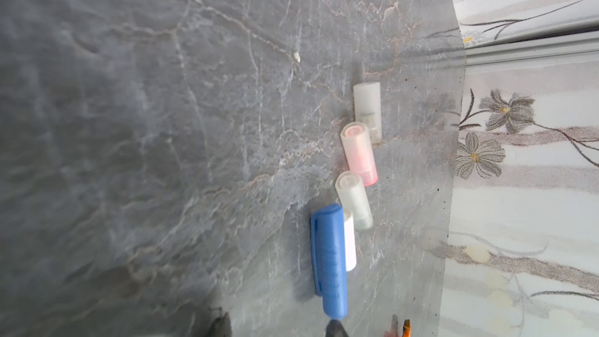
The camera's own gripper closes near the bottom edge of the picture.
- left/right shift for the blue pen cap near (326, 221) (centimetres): right: 2
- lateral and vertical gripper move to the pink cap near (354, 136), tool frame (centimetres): right: 4, up: 3
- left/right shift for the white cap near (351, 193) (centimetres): right: 4
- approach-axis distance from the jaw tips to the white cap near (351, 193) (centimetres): 7
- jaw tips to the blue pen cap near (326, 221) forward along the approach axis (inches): 2
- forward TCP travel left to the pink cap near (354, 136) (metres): 0.08
